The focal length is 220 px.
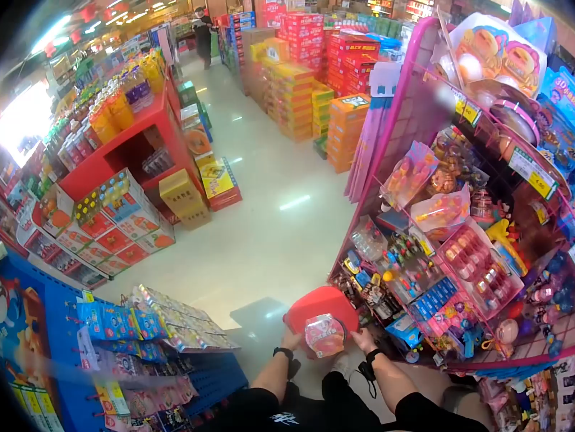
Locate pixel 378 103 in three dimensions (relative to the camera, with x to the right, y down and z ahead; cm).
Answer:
(18.2, -23.4, 38.5)

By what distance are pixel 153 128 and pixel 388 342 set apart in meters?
1.947

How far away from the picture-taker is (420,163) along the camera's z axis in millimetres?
447

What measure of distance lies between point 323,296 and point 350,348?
0.525 metres

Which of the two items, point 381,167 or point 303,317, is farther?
point 303,317

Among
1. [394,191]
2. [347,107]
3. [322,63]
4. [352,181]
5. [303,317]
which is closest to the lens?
[394,191]

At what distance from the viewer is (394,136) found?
464mm

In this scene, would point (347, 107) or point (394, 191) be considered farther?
point (347, 107)

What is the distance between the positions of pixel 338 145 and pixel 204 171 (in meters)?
1.108

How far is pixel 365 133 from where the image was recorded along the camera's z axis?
0.452m

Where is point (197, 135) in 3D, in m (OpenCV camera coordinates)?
(-0.740, -0.645, 1.602)

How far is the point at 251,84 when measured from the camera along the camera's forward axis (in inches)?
92.97

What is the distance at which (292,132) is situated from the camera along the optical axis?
205.1 cm

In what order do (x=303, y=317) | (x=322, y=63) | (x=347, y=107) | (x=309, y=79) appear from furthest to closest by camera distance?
1. (x=322, y=63)
2. (x=309, y=79)
3. (x=347, y=107)
4. (x=303, y=317)

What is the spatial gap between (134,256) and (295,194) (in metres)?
1.682

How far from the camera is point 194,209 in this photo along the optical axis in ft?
5.077

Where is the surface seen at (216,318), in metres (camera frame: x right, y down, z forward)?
(-0.708, 0.985, 1.904)

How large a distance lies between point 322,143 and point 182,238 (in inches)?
57.60

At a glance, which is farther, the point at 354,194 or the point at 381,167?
the point at 354,194

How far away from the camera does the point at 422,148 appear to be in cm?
41.9

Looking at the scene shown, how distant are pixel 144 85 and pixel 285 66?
1.171m

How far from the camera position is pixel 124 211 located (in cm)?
114.9

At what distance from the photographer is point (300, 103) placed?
1.749m
